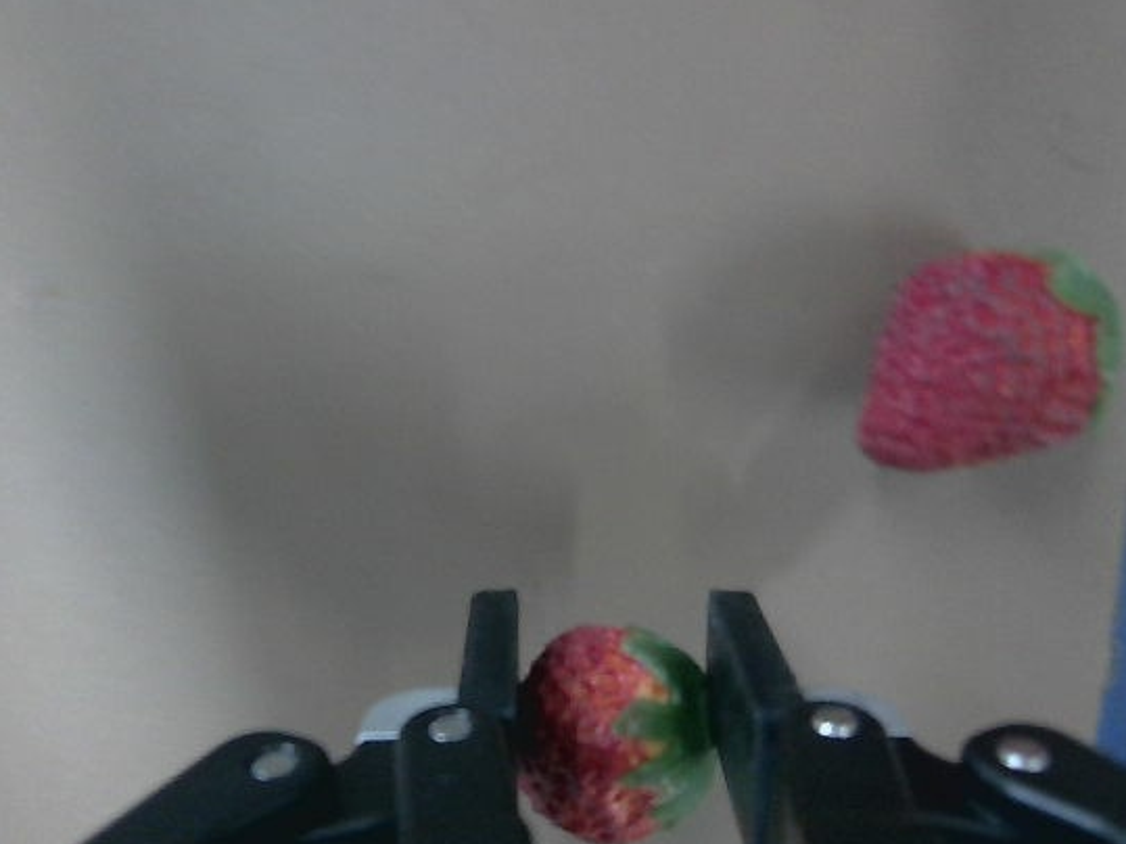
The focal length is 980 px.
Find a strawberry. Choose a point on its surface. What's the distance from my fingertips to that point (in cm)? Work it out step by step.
Where the fingertips would meet: at (616, 659), depth ≈ 15.9 cm
Strawberry: at (995, 364), depth ≈ 13.1 cm
Ahead = object depth - fingertip depth = 13.1 - 15.9 = -2.8 cm
Right of the fingertips ≈ 4.9 cm
Down from the fingertips ≈ -4.6 cm
Distance = sqrt(ahead^2 + right^2 + down^2) = sqrt((-2.8)^2 + 4.9^2 + (-4.6)^2) = 7.3 cm
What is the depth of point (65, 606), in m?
0.19
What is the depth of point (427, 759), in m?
0.11
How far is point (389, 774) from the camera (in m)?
0.11
